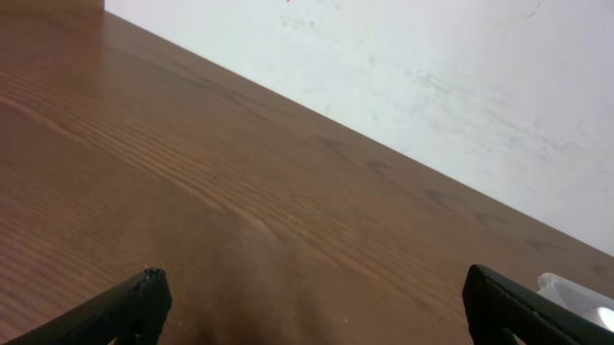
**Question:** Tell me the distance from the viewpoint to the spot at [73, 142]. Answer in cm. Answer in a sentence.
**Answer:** Measured from the camera, the spot at [73, 142] is 32.4 centimeters away.

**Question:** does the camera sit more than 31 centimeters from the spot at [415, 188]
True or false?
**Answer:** true

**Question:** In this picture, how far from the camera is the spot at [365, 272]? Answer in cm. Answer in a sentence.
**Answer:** Along the camera's viewing axis, the spot at [365, 272] is 33.5 centimeters out.

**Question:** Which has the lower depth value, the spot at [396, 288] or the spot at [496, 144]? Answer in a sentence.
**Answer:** The spot at [396, 288] and the spot at [496, 144] differ in depth, and the closer of them is the spot at [396, 288].

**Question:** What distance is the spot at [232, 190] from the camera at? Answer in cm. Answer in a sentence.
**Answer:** The distance between the lens and the spot at [232, 190] is 35.7 centimeters.

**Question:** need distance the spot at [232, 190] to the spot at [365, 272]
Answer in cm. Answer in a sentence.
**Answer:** The real-world distance between the spot at [232, 190] and the spot at [365, 272] is approximately 17.3 centimeters.

